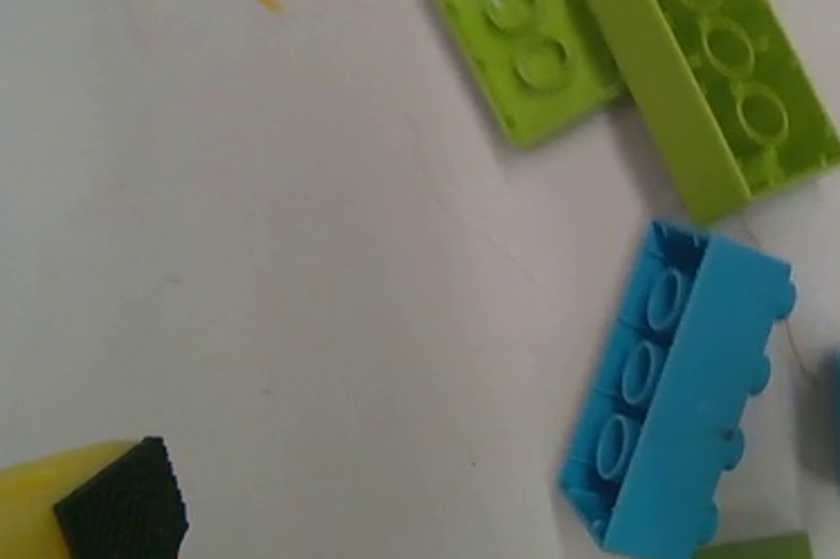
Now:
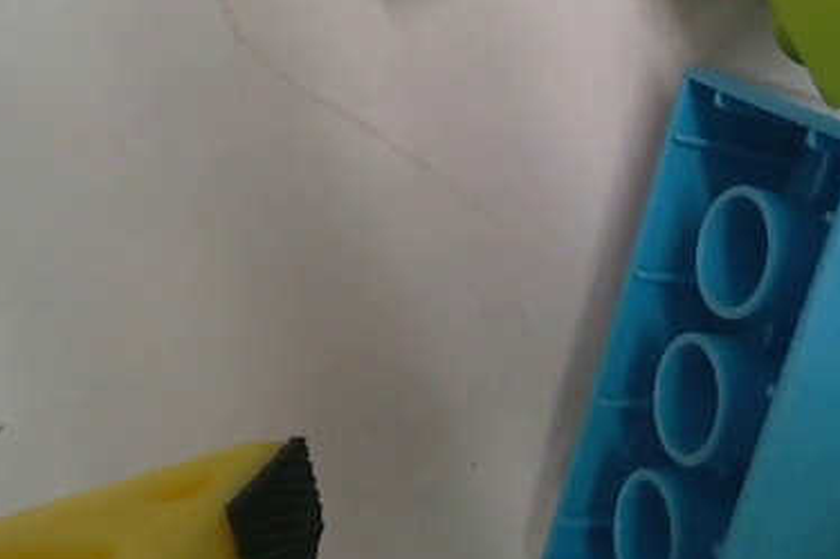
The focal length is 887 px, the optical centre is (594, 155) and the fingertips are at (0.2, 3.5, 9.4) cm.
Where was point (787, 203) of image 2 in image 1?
[683, 273]
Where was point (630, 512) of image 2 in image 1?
[606, 438]
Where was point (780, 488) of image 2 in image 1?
[668, 404]
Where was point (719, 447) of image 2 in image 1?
[645, 387]
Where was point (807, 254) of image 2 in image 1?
[688, 291]
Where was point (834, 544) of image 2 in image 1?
[697, 436]
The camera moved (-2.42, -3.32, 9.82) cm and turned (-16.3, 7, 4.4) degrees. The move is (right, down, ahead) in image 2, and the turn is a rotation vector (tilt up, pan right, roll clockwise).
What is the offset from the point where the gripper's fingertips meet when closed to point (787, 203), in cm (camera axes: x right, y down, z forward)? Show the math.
Same point in image 1: (683, 273)
Lens distortion: small
Corrected for the turn = (683, 273) rotated by (16.3, -7, -4.4) degrees = (573, 16)
Disparity in x = 573 - 787 = -214 px
Pixels from centre = 573 - 594 = -21 px
Depth = (focal length · move right - pixels from centre · move ahead) / disparity = (887 · (-2.42) - (-21) · 9.82) / (-214) = (-2146.54 - (-206.22)) / (-214) = -1940.32 / (-214) = 9.1 cm
Right of the camera = (x - centre x) · depth / focal length = (787 - 594) · 9.1 / 887 = 2.0 cm
Down from the camera = (y - centre y) · depth / focal length = (203 - 155) · 9.1 / 887 = 0.5 cm
Offset = (right, down, depth) - fingertips = (2.0, 0.5, 9.1) - (0.2, 3.5, 9.4) = (1.8, -3.0, -0.3) cm
Between the fingers? no
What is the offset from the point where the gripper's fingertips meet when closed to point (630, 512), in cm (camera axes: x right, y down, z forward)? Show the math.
Same point in image 1: (606, 438)
Lens distortion: small
Corrected for the turn = (606, 438) rotated by (16.3, -7, -4.4) degrees = (510, 180)
Disparity in y = 180 - 512 = -332 px
Pixels from centre = 180 - 155 = 25 px
Depth = (focal length · move down - pixels from centre · move ahead) / disparity = (887 · (-3.32) - 25 · 9.82) / (-332) = (-2944.84 - 245.5) / (-332) = -3190.34 / (-332) = 9.6 cm
Right of the camera = (x - centre x) · depth / focal length = (630 - 594) · 9.6 / 887 = 0.4 cm
Down from the camera = (y - centre y) · depth / focal length = (512 - 155) · 9.6 / 887 = 3.9 cm
Offset = (right, down, depth) - fingertips = (0.4, 3.9, 9.6) - (0.2, 3.5, 9.4) = (0.2, 0.4, 0.2) cm
Between the fingers? yes
